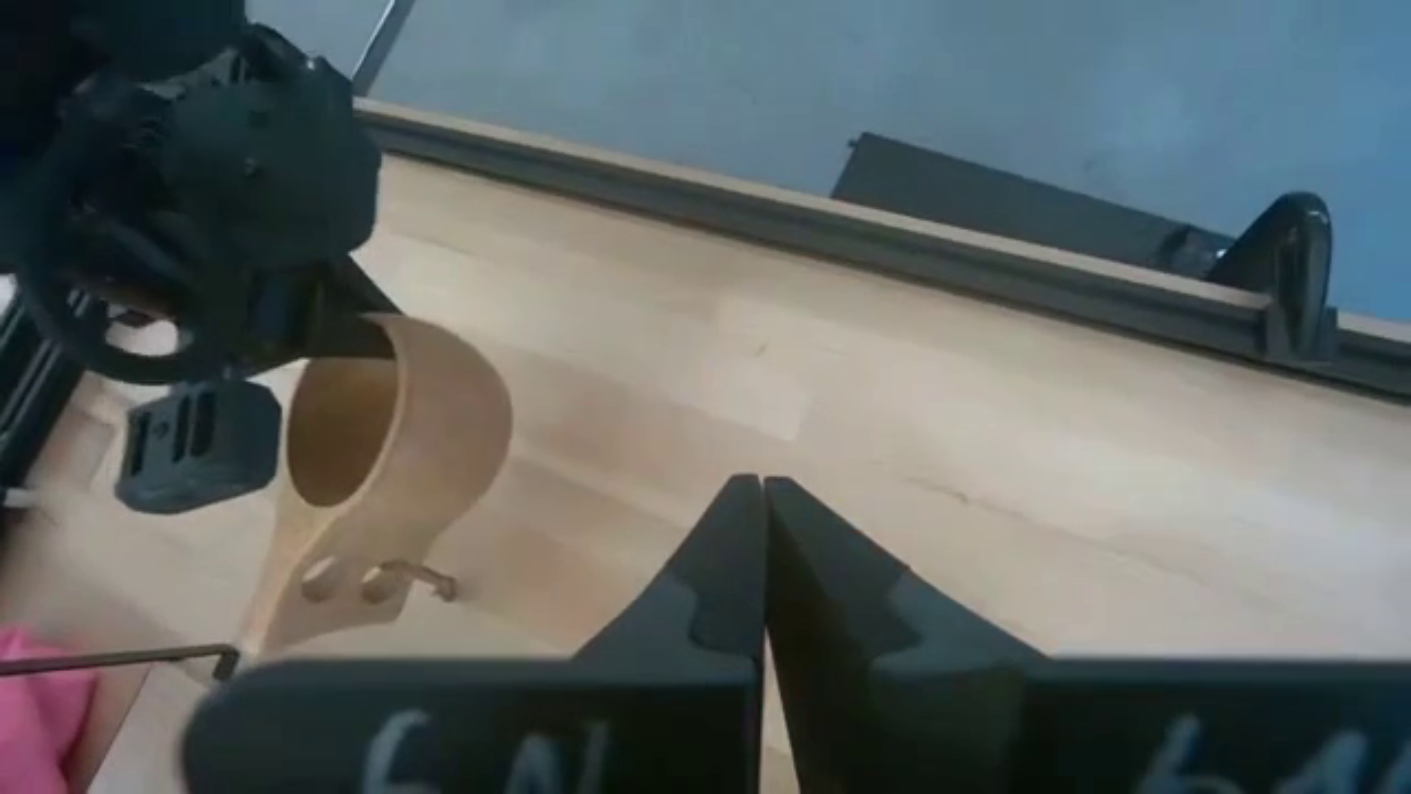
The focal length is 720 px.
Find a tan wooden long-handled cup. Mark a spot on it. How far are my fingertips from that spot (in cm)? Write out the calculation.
Where the fingertips would meet: pixel (771, 516), depth ≈ 10.9 cm
Tan wooden long-handled cup: pixel (400, 422), depth ≈ 27.3 cm
Ahead = object depth - fingertip depth = 27.3 - 10.9 = 16.4 cm
Right of the fingertips ≈ -12.6 cm
Down from the fingertips ≈ -0.8 cm
Straight-line distance = √(ahead² + right² + down²) = √(16.4² + (-12.6)² + (-0.8)²) = 20.7 cm
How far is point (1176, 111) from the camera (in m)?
1.209
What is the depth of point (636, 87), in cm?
150.4
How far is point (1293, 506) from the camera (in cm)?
30.7
